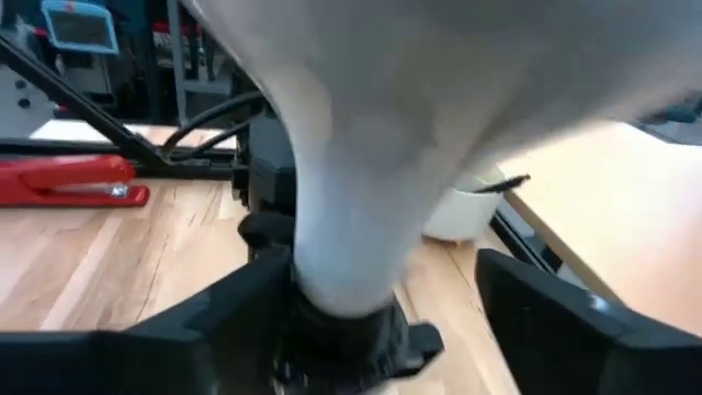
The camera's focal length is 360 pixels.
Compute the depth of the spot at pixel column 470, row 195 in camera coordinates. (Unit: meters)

0.421 meters.

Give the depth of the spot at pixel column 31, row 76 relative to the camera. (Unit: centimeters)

Estimated at 39.1 centimeters.

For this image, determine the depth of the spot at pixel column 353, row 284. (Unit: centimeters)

Roughly 10.7 centimeters from the viewpoint.

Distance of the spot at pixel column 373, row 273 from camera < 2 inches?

no

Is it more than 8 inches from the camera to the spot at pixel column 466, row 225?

yes

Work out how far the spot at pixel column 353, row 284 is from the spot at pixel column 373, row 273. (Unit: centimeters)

Around 0.7 centimeters.

